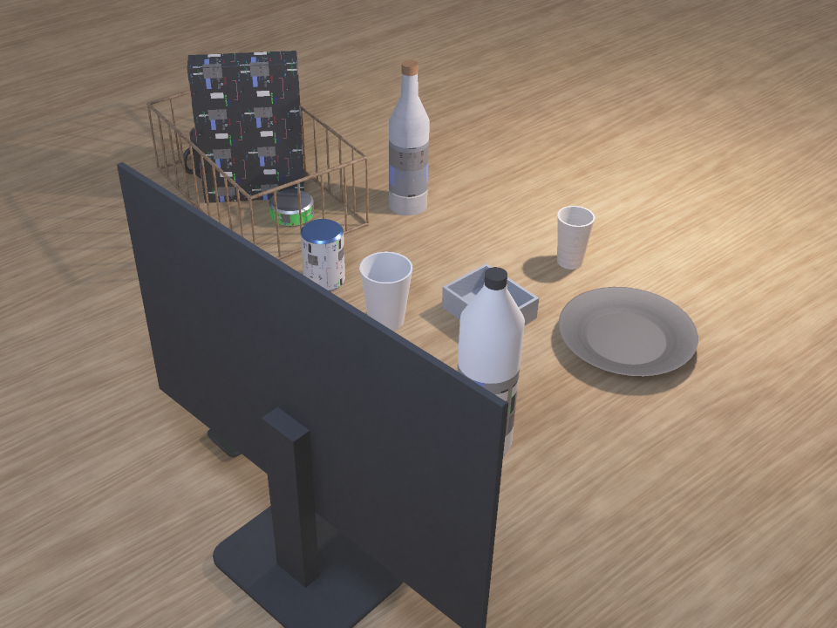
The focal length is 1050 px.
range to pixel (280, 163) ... 2.02 metres
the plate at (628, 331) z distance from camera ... 1.77 metres
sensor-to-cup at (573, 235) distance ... 1.85 metres
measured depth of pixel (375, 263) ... 1.75 metres
